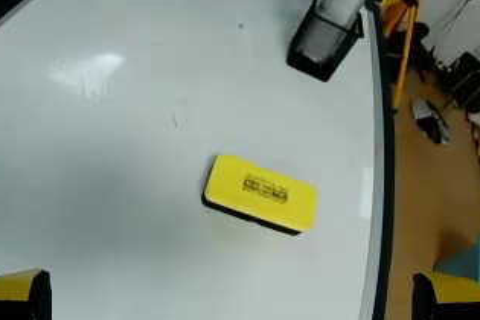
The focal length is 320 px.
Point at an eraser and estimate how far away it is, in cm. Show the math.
Position in the image: (261, 192)
Edge pixels: (207, 175), (315, 216)
Span in pixels = √((315 − 207)² + (216 − 175)²) = 116 px
True span ≈ 11.3 cm
Distance from the camera = focal length × true span ÷ span in pixels = 320 × 11.3 ÷ 116 = 31.2 cm
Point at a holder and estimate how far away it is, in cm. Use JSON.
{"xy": [325, 40], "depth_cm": 41.8}
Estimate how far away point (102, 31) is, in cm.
40.1
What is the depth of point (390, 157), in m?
0.419
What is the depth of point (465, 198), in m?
1.585
